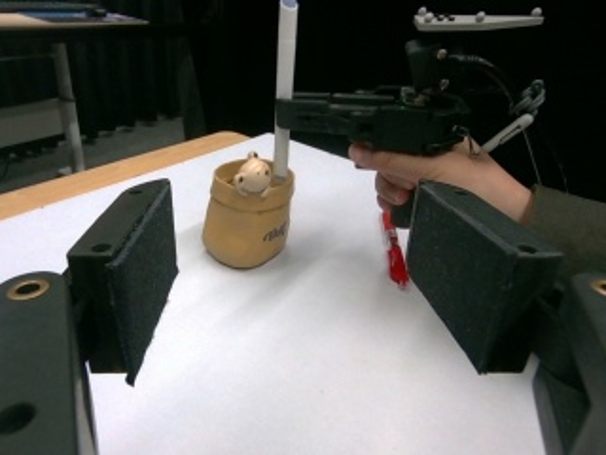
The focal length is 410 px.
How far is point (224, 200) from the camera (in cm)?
34.9
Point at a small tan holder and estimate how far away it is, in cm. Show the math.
Location: (245, 232)
Endpoints: (207, 207), (289, 223)
Apparent span = √((289 − 207)² + (223 − 207)²) = 84 px
Physical span ≈ 7.6 cm
Distance = focal length × physical span / apparent span = 410 × 7.6 / 84 = 37.1 cm
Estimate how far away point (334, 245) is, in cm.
42.3
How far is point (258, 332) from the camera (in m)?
0.31
